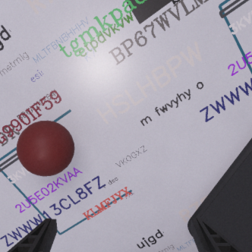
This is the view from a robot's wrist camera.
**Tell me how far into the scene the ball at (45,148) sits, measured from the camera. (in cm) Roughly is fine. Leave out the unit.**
15

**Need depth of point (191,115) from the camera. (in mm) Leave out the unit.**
187

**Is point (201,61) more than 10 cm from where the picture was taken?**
Yep

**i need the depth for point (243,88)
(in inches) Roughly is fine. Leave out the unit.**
7

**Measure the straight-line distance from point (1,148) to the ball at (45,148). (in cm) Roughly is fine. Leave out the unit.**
5

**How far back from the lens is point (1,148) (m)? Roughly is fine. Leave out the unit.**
0.19

